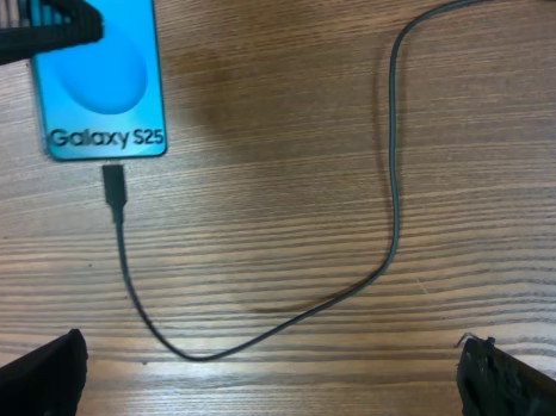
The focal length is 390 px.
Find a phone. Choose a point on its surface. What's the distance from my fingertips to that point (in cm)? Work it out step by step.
Where the fingertips would meet: pixel (272, 355), depth ≈ 9.5 cm
Phone: pixel (98, 84), depth ≈ 20.8 cm
Ahead = object depth - fingertip depth = 20.8 - 9.5 = 11.3 cm
Right of the fingertips ≈ -9.4 cm
Down from the fingertips ≈ -10.5 cm
Total distance = sqrt(ahead^2 + right^2 + down^2) = sqrt(11.3^2 + (-9.4)^2 + (-10.5)^2) = 18.1 cm
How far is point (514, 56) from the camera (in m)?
0.26
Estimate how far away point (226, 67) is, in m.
0.30
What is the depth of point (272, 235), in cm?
30.8
